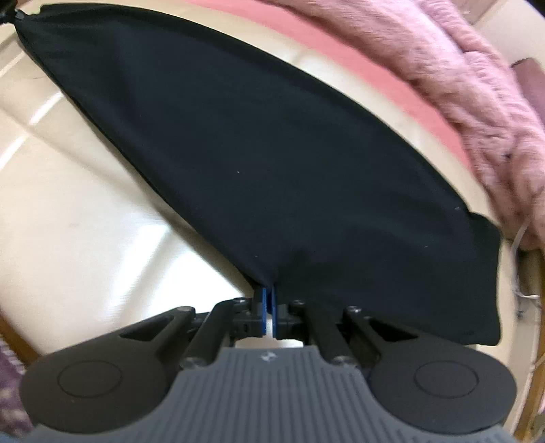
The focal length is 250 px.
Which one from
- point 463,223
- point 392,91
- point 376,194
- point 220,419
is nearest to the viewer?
point 220,419

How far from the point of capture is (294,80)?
0.218 m

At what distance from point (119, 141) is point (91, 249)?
0.084 m

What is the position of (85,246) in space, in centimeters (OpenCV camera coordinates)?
(-13.2, 1.2, 14.5)

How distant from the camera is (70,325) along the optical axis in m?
0.126

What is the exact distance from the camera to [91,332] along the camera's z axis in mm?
130

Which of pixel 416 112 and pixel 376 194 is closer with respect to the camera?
pixel 376 194

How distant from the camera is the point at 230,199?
0.163 metres

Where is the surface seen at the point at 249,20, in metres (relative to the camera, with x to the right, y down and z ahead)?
(-0.033, -0.315, 0.284)

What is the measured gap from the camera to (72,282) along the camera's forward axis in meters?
0.135

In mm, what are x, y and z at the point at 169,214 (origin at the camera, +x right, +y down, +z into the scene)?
(-70, -11, 165)

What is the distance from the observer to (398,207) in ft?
0.737

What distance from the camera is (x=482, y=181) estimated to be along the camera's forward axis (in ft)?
1.139

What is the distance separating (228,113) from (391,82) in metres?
0.319

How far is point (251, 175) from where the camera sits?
17.3 centimetres

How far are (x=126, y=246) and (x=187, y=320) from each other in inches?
4.09

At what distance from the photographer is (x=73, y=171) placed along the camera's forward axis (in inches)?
6.00

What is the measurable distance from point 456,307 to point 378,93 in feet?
0.996

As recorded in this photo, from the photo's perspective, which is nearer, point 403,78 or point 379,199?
point 379,199

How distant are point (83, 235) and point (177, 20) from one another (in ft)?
0.844

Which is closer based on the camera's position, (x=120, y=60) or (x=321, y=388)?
(x=321, y=388)

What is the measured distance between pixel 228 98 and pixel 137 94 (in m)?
0.077

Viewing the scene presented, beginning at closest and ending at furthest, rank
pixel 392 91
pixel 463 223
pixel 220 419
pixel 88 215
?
pixel 220 419, pixel 88 215, pixel 463 223, pixel 392 91
